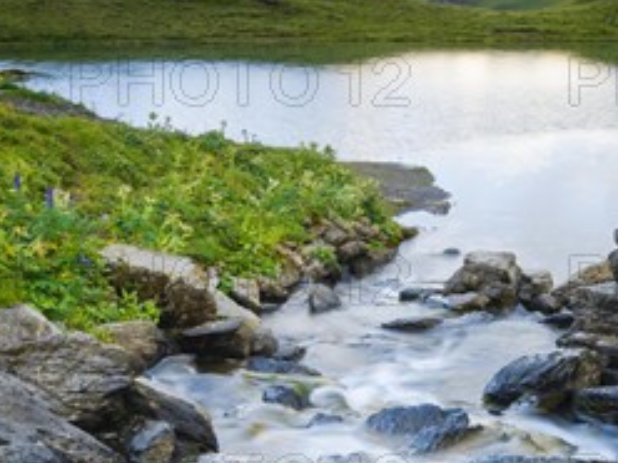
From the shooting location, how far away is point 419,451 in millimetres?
13949

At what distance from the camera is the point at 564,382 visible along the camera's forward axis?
16.4 metres

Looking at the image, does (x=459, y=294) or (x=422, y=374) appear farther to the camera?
(x=459, y=294)

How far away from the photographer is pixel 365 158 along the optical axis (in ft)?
153

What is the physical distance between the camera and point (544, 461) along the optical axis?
12987mm

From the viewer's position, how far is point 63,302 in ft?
53.9

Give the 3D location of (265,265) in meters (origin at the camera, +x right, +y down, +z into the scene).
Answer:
(-0.99, 0.75, 23.35)

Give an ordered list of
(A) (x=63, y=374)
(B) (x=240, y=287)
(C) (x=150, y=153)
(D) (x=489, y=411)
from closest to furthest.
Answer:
(A) (x=63, y=374), (D) (x=489, y=411), (B) (x=240, y=287), (C) (x=150, y=153)

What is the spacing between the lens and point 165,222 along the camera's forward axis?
22354mm

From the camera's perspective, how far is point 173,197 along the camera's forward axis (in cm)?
2497

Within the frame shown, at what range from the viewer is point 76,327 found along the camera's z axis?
16.1 meters

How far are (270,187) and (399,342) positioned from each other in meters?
10.7

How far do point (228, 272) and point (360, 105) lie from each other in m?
47.6

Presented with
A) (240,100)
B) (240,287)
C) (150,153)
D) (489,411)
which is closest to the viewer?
(489,411)

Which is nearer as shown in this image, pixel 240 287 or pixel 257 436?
pixel 257 436

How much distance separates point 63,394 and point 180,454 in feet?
5.31

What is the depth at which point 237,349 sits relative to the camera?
58.6 ft

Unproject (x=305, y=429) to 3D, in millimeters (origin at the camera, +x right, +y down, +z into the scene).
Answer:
(-53, 2808, 14792)

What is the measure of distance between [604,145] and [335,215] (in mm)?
26224

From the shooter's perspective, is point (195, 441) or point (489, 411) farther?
point (489, 411)

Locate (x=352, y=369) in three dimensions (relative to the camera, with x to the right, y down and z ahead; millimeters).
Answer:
(777, 2445, 18380)

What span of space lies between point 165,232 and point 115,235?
1.27 m

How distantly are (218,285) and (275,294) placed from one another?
6.78ft
